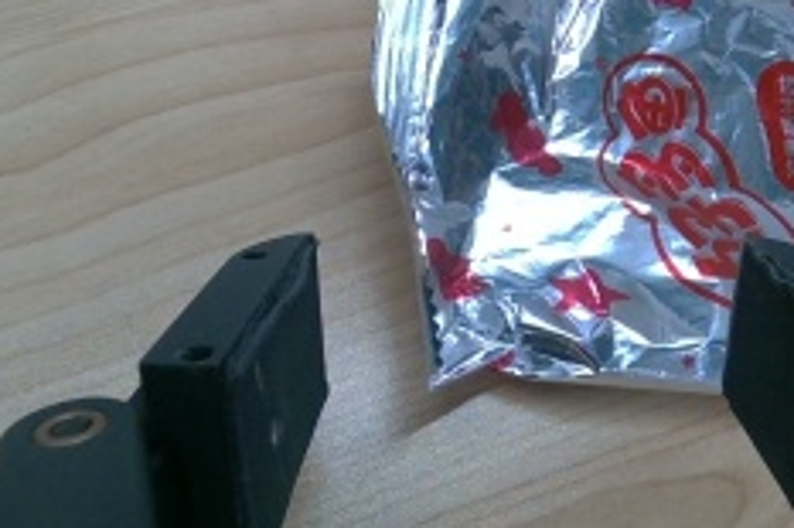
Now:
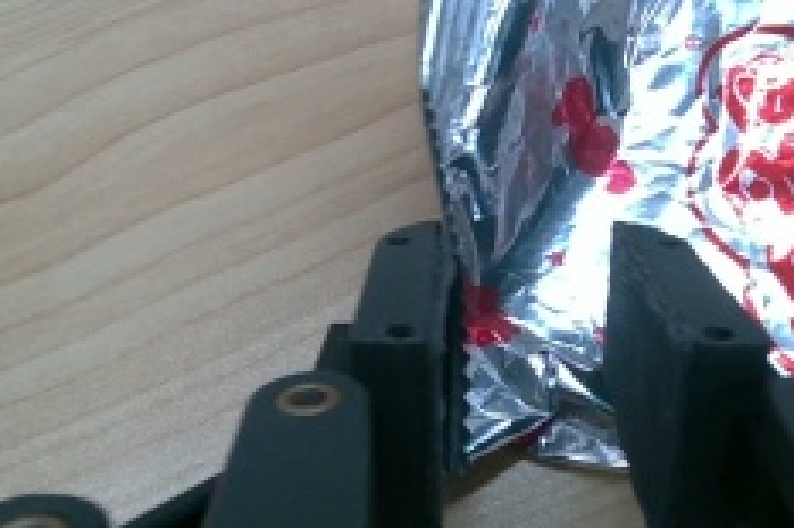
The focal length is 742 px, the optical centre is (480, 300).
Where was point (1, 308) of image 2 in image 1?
[6, 270]
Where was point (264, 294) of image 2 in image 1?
hidden
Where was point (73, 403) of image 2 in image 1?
[82, 356]
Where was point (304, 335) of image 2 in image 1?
hidden
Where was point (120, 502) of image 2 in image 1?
hidden
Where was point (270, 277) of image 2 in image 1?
hidden
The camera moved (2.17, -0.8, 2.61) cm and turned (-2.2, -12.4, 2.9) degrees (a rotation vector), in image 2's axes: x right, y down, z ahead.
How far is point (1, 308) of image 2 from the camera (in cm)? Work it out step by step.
Same point in image 1: (6, 270)
Lens distortion: small
Without the rotation = (6, 270) rotated by (2.2, 12.4, -2.9) degrees = (205, 264)
Parallax in x = 205 - 1 = 204 px
Pixels from centre = 205 - 480 = -275 px
Depth = (focal length * move right - pixels from centre * move ahead) / parallax = (742 * 2.17 - (-275) * 2.61) / 204 = (1610.14 - (-717.75)) / 204 = 2327.89 / 204 = 11.4 cm
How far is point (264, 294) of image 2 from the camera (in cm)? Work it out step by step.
Same point in image 1: hidden, so can't triangulate
Depth by eye ≈ 11.6 cm
